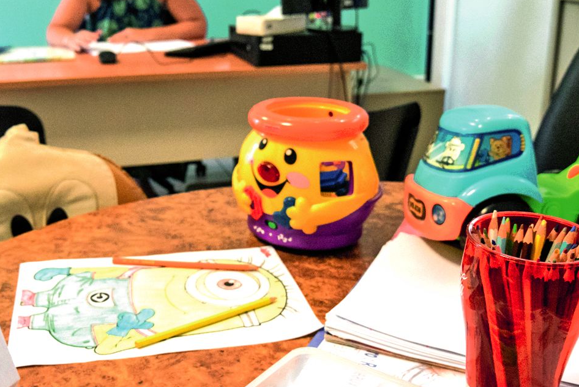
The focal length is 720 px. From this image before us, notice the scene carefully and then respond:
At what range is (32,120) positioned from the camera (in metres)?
1.48

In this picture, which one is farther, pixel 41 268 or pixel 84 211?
pixel 84 211

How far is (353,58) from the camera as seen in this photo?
2595 mm

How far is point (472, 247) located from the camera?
0.52m

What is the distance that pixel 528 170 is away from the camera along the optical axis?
2.77 feet

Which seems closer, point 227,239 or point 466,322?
point 466,322

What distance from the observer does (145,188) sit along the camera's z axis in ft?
8.08

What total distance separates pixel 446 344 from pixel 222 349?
0.67 ft

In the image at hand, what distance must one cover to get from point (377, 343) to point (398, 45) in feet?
12.9

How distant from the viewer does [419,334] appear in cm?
68

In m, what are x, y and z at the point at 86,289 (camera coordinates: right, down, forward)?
(-0.22, 0.10, 0.78)

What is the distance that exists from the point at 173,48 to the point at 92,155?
60.8 inches

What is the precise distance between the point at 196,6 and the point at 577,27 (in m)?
1.64

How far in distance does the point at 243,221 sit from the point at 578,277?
574 mm

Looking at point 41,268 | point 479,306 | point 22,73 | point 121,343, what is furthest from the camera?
point 22,73

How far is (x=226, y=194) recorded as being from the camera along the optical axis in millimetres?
1117

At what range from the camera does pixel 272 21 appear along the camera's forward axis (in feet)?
7.94

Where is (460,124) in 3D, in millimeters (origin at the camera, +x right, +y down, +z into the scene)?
(192, -78, 826)

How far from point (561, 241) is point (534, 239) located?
0.8 inches

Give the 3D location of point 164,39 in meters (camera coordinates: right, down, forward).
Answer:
(-0.53, -0.65, 2.98)

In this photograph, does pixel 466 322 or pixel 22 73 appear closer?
pixel 466 322

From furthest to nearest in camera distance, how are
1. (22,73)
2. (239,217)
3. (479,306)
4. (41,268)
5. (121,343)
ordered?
1. (22,73)
2. (239,217)
3. (41,268)
4. (121,343)
5. (479,306)

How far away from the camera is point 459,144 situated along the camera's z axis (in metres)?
0.82
